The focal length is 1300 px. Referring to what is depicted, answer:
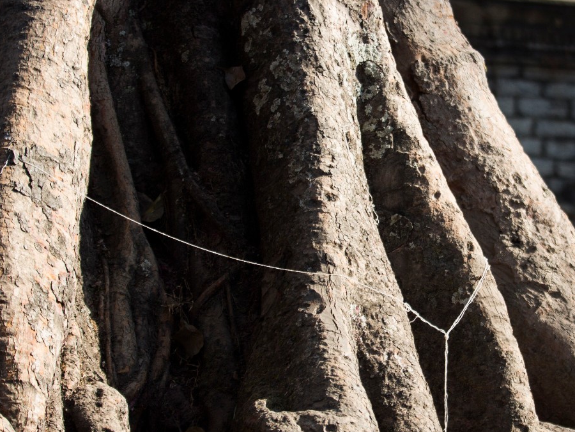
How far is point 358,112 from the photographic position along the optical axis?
4896 millimetres

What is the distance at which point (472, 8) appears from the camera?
11726mm

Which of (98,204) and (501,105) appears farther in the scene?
(501,105)

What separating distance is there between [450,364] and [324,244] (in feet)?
2.52

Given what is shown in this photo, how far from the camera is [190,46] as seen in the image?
193 inches

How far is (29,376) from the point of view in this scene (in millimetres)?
3585

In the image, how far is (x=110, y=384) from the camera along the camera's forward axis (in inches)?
168

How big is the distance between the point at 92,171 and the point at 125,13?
68 centimetres

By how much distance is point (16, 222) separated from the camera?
3705 millimetres

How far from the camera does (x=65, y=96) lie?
404 centimetres

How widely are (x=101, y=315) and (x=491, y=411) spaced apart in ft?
4.56

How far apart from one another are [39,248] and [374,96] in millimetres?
1658

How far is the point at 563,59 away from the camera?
1208 centimetres

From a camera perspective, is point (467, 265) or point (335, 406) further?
point (467, 265)

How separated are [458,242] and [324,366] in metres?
1.04

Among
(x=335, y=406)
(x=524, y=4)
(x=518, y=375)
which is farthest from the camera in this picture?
(x=524, y=4)

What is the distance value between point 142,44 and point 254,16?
451 mm

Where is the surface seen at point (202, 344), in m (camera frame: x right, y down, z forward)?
(-0.29, 0.44, 4.51)

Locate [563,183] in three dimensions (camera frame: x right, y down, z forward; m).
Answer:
(2.64, -0.31, 12.20)

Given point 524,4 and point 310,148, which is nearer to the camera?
point 310,148

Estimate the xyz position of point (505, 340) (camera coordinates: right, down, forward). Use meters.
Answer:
(0.79, 0.45, 4.69)

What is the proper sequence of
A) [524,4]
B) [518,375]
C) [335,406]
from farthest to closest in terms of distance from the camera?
[524,4] → [518,375] → [335,406]

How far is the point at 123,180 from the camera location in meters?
4.56
